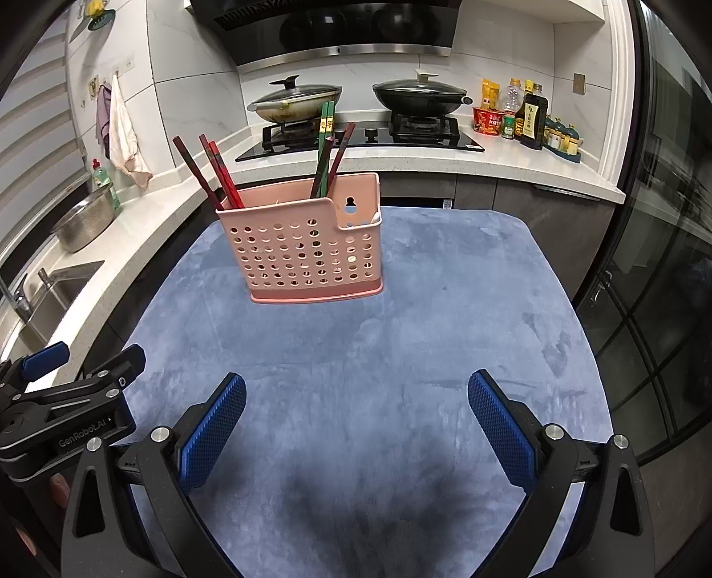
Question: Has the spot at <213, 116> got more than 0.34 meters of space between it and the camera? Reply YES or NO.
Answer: YES

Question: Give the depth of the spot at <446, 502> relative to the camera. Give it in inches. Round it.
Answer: 7 inches

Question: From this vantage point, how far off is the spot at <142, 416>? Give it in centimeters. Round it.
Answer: 25 centimeters

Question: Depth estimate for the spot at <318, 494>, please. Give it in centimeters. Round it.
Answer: 20 centimeters

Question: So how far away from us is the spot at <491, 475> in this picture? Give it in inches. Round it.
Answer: 8 inches

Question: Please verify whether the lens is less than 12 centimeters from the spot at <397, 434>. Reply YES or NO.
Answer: NO

